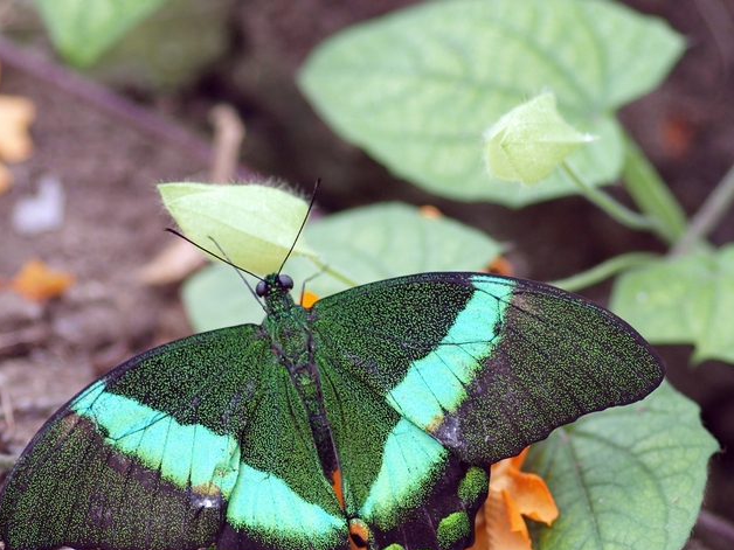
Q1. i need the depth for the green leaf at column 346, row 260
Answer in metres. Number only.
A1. 0.215

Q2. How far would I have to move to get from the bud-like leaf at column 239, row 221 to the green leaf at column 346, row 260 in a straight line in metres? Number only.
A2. 0.042

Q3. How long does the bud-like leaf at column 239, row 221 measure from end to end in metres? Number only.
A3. 0.021

